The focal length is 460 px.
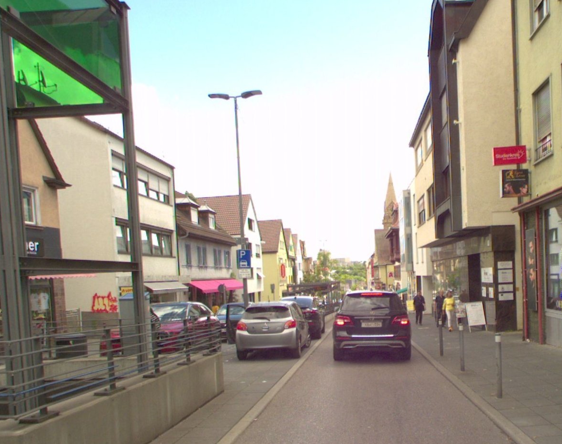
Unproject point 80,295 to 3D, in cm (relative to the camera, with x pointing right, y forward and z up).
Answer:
(-998, 2520, -382)

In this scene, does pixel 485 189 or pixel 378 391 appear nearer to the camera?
pixel 378 391

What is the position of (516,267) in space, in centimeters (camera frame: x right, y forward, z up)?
(810, 1490, -149)

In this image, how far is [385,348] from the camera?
10399 mm

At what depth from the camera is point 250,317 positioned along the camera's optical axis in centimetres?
1175

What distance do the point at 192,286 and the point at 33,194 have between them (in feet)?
55.2

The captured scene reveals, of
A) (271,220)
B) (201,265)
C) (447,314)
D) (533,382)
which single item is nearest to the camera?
(533,382)

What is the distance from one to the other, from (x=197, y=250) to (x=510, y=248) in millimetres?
26096

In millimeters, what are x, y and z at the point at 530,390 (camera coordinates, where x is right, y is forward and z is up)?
(3660, 6106, -2422)

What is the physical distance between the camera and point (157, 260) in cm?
3006

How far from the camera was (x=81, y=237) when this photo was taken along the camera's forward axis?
1008 inches

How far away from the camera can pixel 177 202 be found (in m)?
37.6

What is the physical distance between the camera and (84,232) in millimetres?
25554

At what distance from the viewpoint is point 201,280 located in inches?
1442

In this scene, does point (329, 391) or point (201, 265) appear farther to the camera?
point (201, 265)

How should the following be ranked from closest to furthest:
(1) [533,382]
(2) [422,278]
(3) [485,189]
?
(1) [533,382]
(3) [485,189]
(2) [422,278]

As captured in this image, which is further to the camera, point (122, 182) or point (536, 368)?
point (536, 368)

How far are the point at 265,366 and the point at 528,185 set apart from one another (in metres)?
8.15

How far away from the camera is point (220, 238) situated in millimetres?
40223

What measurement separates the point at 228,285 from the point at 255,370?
3076cm

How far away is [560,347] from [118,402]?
953cm

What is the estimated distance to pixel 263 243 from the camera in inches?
2251

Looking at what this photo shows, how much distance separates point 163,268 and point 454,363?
24.1 metres
